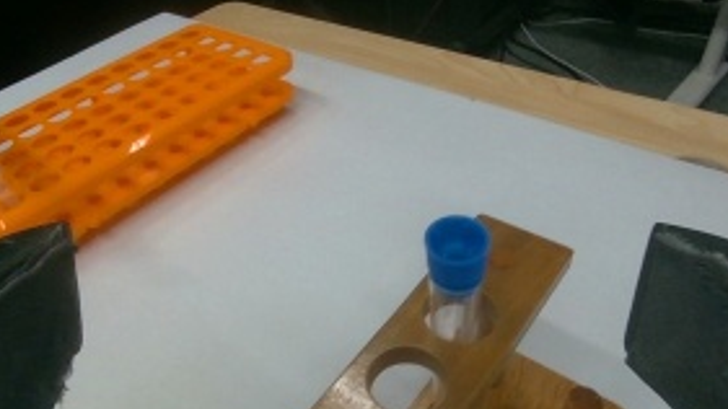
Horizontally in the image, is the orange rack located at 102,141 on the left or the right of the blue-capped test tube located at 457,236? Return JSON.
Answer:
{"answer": "left"}
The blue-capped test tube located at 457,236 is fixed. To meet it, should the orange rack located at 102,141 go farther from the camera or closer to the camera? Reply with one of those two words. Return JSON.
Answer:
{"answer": "closer"}
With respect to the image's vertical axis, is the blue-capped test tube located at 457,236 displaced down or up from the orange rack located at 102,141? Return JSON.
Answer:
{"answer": "down"}
